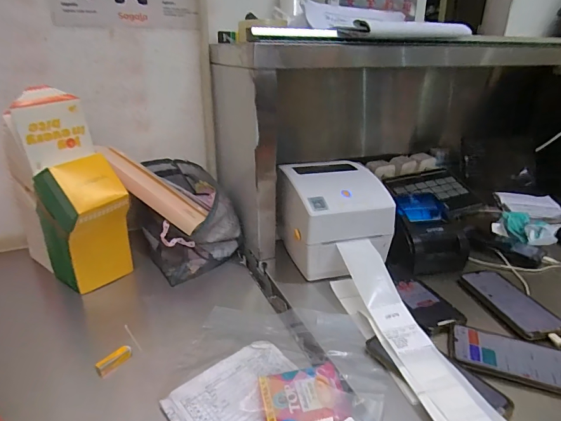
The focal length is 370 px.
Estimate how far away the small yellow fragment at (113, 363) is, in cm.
52.7
